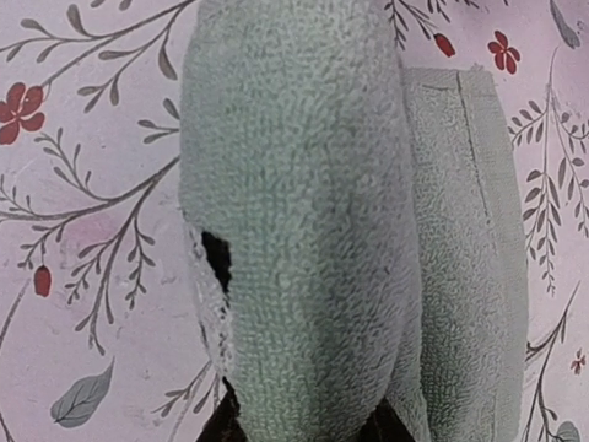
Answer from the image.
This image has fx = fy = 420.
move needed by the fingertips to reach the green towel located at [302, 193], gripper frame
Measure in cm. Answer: Left: 0.1 centimeters, up: 5.9 centimeters, back: 0.4 centimeters
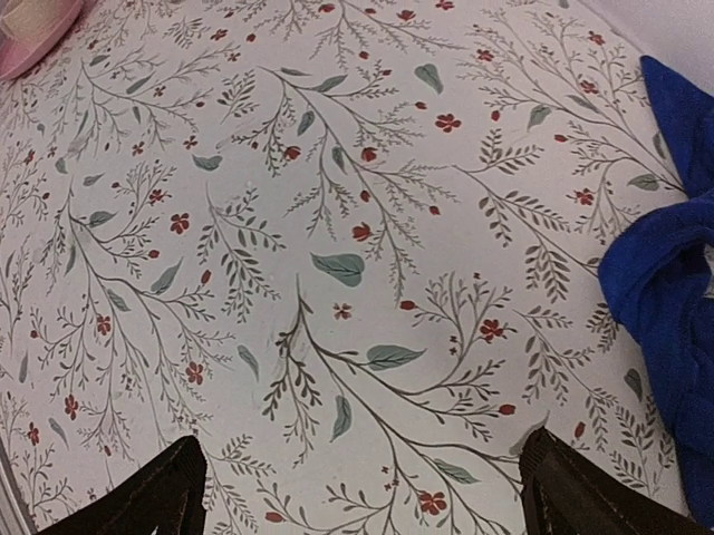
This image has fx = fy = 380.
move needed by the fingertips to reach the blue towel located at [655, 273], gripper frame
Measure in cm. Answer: Right: 17.2 centimeters, up: 0.8 centimeters, forward: 9.3 centimeters
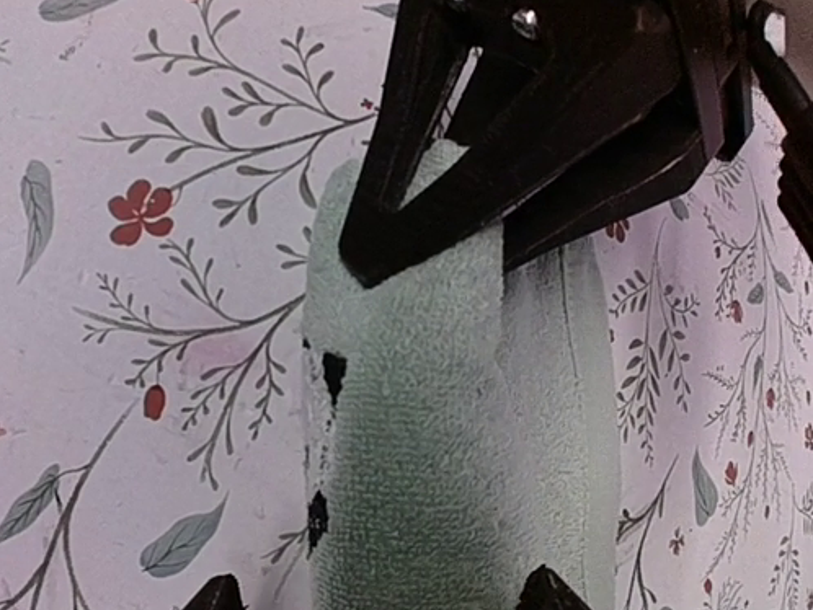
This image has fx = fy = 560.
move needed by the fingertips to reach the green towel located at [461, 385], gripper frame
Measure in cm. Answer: Right: 1.5 centimeters, up: 3.2 centimeters, forward: 2.5 centimeters
